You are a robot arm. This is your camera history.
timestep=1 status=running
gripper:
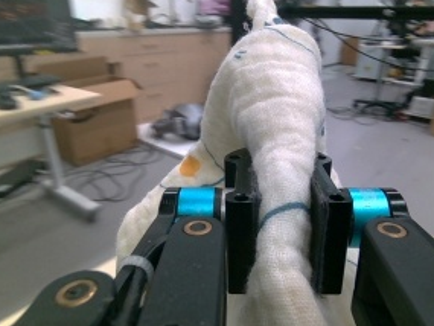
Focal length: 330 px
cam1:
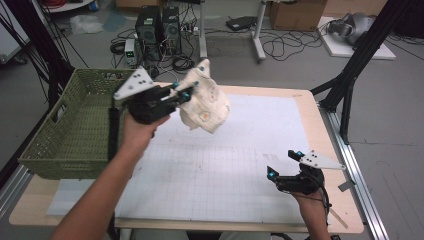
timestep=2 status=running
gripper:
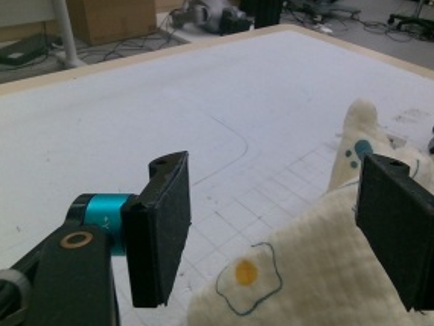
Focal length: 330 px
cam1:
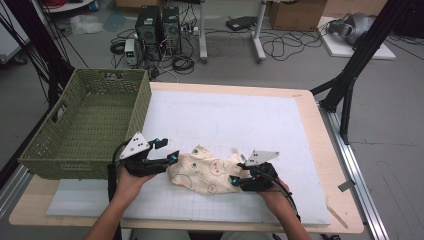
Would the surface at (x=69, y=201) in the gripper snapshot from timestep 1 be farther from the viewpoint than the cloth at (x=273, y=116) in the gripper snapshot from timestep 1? Yes.
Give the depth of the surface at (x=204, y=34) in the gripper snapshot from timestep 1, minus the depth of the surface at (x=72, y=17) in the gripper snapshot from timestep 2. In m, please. 1.02 m.
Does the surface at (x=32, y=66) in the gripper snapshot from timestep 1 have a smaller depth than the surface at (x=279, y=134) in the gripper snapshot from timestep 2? No.
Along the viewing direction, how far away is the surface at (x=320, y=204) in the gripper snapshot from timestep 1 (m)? 0.08 m.
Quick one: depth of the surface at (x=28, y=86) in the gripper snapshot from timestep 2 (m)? 0.37 m.
